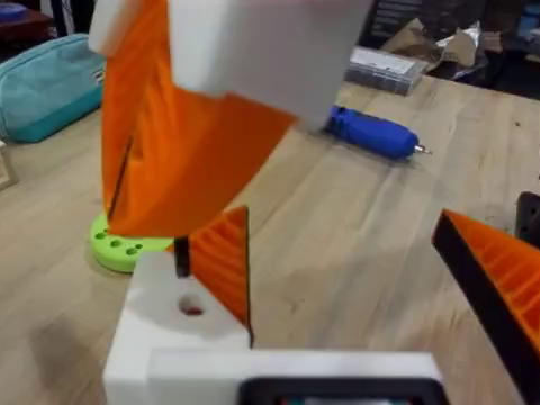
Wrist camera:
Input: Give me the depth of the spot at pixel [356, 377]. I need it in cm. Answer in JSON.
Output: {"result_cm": 10}
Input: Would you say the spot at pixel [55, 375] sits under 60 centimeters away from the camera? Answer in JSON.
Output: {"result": true}
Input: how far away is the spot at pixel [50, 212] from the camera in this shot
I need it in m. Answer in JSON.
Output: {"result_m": 0.43}
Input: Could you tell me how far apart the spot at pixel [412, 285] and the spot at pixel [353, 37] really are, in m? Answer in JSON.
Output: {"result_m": 0.33}
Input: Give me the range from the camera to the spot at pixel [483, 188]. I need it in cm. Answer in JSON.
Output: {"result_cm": 55}
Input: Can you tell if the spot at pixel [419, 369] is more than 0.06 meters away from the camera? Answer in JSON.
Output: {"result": true}
